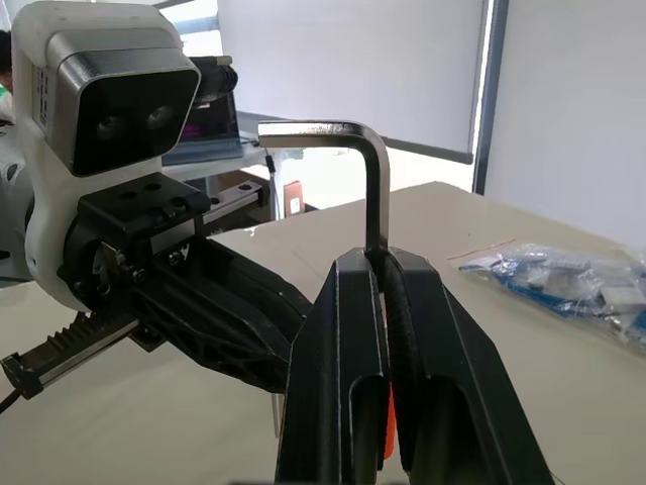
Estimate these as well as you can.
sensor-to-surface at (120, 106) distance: 4.5in
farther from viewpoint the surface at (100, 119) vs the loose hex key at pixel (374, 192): the surface at (100, 119)
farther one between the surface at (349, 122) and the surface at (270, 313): the surface at (270, 313)
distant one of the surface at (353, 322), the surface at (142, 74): the surface at (142, 74)
